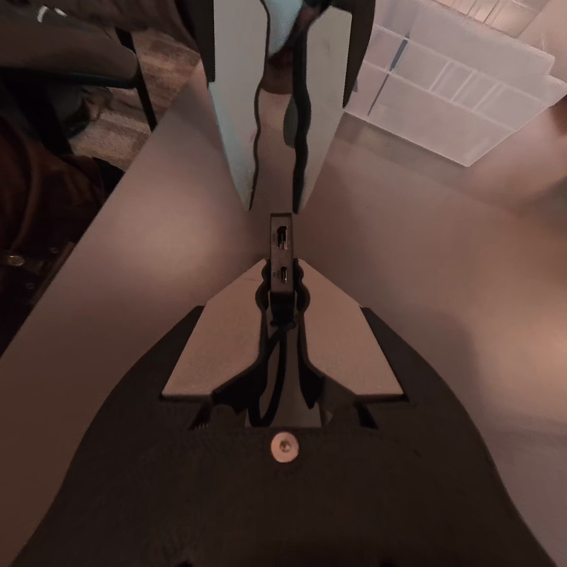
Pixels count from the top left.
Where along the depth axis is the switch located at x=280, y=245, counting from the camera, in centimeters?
13.5cm
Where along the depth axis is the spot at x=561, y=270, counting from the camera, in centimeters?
24.8cm
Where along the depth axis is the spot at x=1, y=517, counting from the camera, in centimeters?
12.0cm
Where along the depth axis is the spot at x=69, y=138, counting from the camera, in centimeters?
106.8cm
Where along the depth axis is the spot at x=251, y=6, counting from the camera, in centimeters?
10.8cm
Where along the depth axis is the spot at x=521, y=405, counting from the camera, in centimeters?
18.8cm
